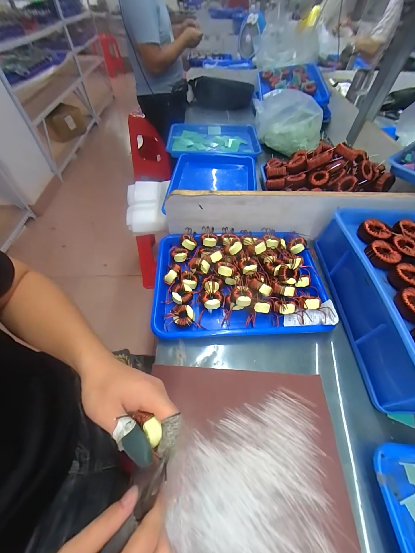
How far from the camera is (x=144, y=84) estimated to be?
1309mm

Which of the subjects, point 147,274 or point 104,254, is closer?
point 147,274

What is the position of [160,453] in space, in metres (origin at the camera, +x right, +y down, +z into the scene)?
(-0.047, 0.180, 0.226)

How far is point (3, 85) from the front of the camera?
1263mm

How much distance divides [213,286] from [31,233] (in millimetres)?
1647

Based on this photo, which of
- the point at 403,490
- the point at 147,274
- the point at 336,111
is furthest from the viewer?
the point at 147,274

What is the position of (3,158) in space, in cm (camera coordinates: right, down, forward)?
(-117.2, -68.1, 128.0)

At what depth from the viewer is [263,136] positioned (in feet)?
2.601

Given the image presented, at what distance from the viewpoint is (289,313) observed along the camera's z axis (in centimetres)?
40.9

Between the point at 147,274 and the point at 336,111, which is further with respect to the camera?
the point at 147,274

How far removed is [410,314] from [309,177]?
38.5cm

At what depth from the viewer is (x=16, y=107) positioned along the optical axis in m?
1.355

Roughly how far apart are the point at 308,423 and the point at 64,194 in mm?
1952

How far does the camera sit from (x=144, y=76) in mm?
1296

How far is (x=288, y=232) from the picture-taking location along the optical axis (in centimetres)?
52.1

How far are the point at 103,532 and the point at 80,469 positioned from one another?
0.712ft

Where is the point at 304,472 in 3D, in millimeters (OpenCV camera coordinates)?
(129, 260, 295)

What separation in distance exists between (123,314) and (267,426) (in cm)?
114.4

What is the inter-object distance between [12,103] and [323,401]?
2.040 metres

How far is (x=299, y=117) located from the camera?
0.699 metres

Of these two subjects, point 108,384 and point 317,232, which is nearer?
point 108,384

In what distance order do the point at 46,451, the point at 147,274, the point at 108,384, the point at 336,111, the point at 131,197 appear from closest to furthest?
1. the point at 108,384
2. the point at 46,451
3. the point at 336,111
4. the point at 131,197
5. the point at 147,274

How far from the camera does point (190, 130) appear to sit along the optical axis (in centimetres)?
85.4
